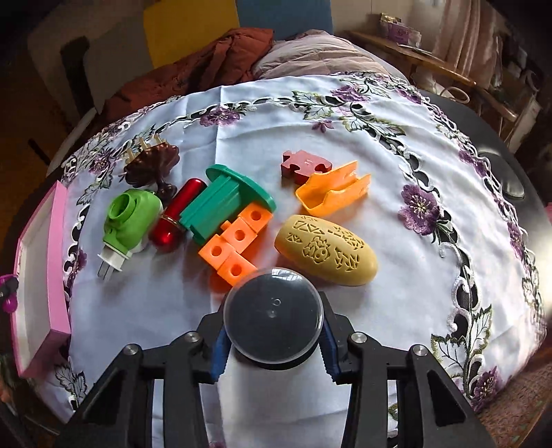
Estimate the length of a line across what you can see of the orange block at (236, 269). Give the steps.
Physical size: about 1.9 cm
Edges: (227, 282), (245, 259)
Apparent size = sqrt((245 - 227)^2 + (282 - 259)^2) = 29 px
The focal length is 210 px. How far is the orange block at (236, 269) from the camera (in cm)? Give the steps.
Depth = focal length * physical size / apparent size = 210 * 1.9 / 29 = 13.8 cm
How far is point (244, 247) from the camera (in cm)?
15.0
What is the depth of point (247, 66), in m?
0.43
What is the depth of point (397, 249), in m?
0.16
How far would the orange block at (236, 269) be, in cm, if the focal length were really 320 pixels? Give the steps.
Depth = focal length * physical size / apparent size = 320 * 1.9 / 29 = 21.0 cm
